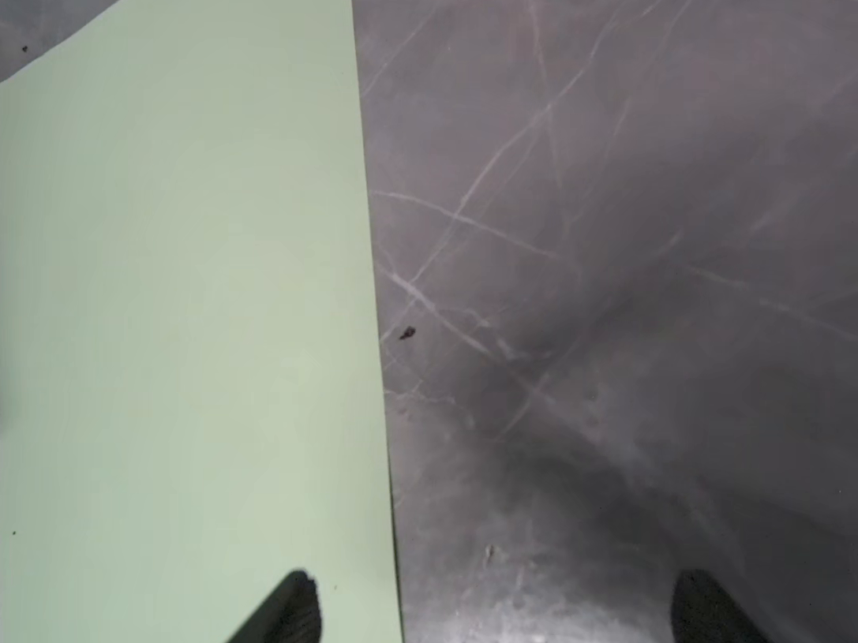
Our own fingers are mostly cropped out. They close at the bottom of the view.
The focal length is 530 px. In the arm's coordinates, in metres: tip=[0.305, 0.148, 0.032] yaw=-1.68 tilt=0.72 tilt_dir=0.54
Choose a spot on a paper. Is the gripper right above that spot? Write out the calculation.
Paper: pixel (190, 374)
Where the gripper would land: (538, 552)
Offset right in the picture ≈ -0.118 m
Offset up in the picture ≈ 0.033 m
Picture right, in the arm's axes = (cos(yaw), sin(yaw)) = (cos(-1.68), sin(-1.68)) = (-0.109, -0.994)
Picture up, in the arm's axes = (-sin(yaw), cos(yaw)) = (0.994, -0.109)
Move = offset right · picture right + offset up · picture up = -0.118 · (-0.109, -0.994) + 0.033 · (0.994, -0.109) = (0.046, 0.114) m
Goal = tip + move = (0.305, 0.148) + (0.046, 0.114) = (0.351, 0.262) m
Length of the move = √(0.046² + 0.114²) = 0.123 m
Lined up (within 0.02 m)? 0.123 ≥ 0.02, so no
